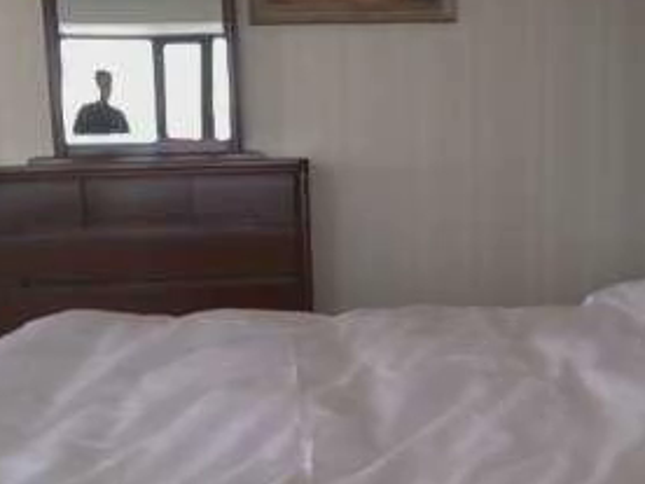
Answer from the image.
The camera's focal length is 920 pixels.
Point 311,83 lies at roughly 365 cm from the camera.
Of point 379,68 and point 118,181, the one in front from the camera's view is point 118,181.
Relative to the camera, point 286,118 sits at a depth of 366 cm.
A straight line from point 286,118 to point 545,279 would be 125 cm long.
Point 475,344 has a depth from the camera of 137 cm.
